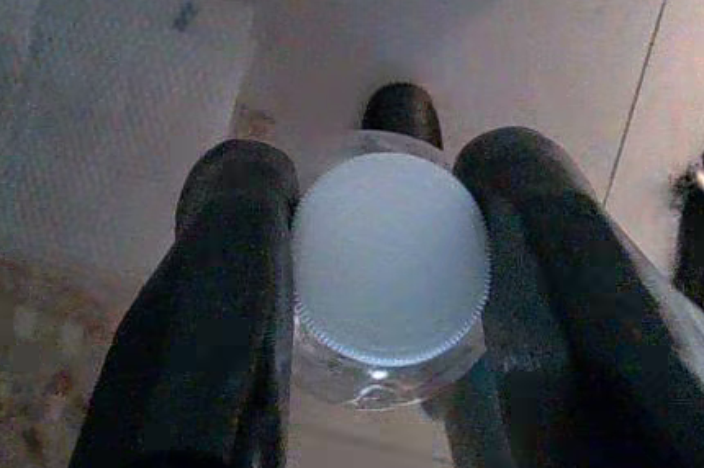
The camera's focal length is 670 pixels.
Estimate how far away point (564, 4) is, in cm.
59.1
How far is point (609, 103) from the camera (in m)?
0.602
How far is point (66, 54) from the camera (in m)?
0.614
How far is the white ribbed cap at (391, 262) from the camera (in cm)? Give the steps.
Actual size ≈ 2.8 cm
Edge pixels: (391, 154), (391, 365)
Apparent size = 365 − 154 = 211 px
Depth = focal length × actual size / apparent size = 670 × 2.8 / 211 = 8.9 cm
